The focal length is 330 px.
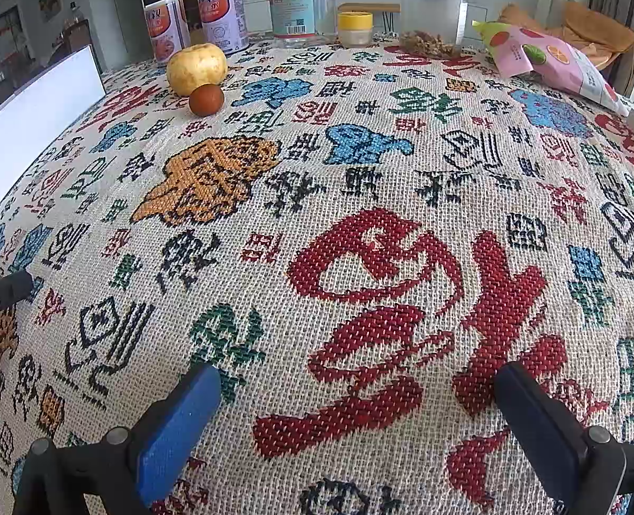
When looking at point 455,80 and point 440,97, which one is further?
point 455,80

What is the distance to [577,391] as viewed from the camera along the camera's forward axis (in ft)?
0.287

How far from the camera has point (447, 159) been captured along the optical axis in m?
0.183

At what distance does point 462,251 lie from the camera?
137mm

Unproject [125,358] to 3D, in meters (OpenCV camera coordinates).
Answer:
(-0.086, 0.043, 0.121)

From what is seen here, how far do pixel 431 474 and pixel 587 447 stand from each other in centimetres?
5.2

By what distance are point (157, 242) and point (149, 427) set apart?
0.378 feet

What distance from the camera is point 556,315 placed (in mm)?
110

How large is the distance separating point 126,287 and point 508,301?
179mm

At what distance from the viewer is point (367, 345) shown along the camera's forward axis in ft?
0.379

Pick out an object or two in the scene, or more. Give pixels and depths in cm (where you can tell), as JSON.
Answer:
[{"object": "small yellow-lidded pot", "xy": [355, 28], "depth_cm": 33.3}, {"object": "black-lidded clear canister", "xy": [431, 12]}, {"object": "woven beige tablecloth", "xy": [403, 162], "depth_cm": 18.2}, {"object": "pink snack bag", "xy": [551, 62], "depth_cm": 24.1}]

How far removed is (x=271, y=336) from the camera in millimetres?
121

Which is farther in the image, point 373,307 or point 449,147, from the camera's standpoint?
point 449,147

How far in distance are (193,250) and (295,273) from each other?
0.057 metres

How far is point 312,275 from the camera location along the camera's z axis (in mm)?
138

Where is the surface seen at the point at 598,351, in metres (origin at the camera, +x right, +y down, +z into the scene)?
(0.118, 0.039, 0.095)

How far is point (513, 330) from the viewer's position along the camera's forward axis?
0.110 metres

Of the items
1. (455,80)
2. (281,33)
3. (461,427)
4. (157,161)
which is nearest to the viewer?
(461,427)
